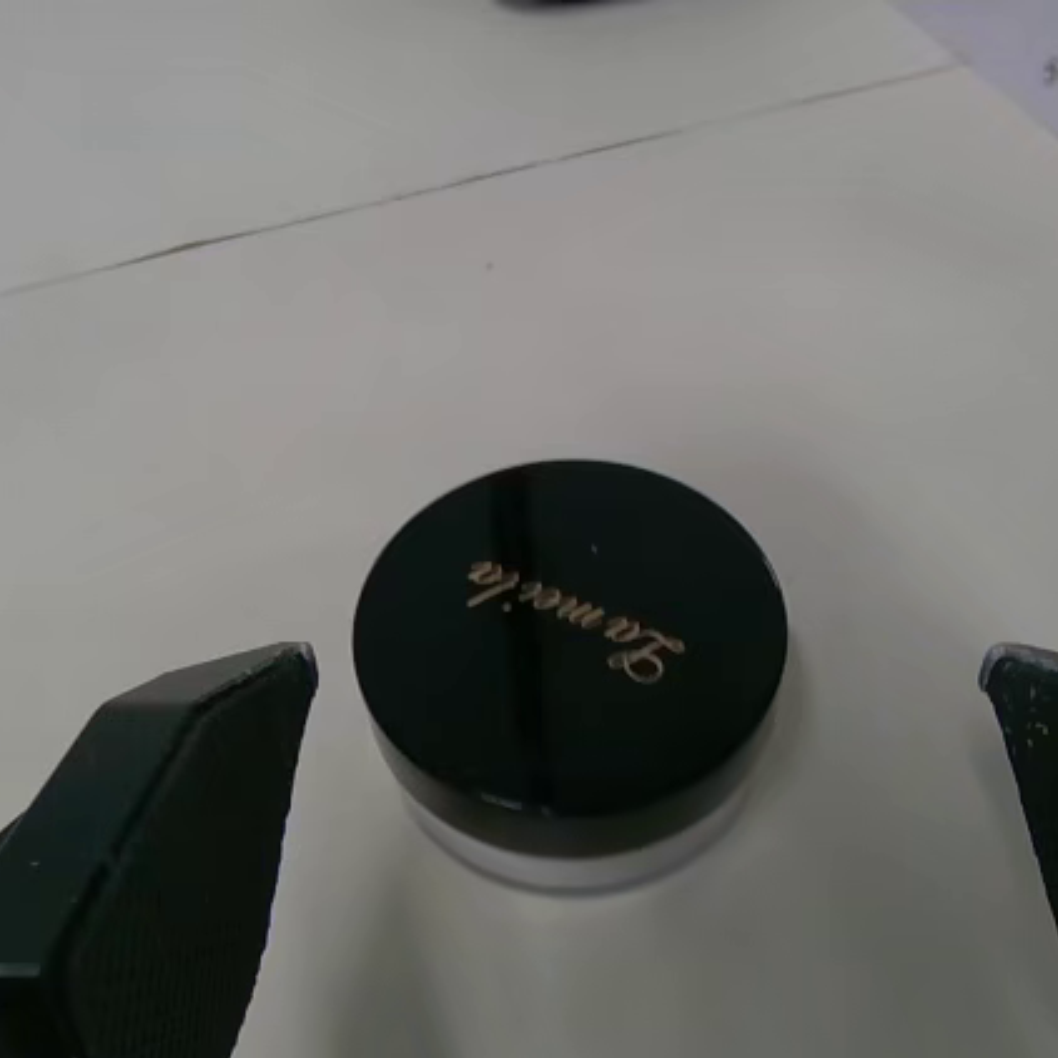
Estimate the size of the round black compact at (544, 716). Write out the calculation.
Real size ≈ 5.5 cm
Opposite edges: (492, 874), (627, 467)
Size in pixels = sqrt((627 - 492)^2 + (874 - 467)^2) = 429 px
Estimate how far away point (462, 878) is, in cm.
12.7
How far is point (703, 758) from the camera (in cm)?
10.6
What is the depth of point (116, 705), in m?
0.07
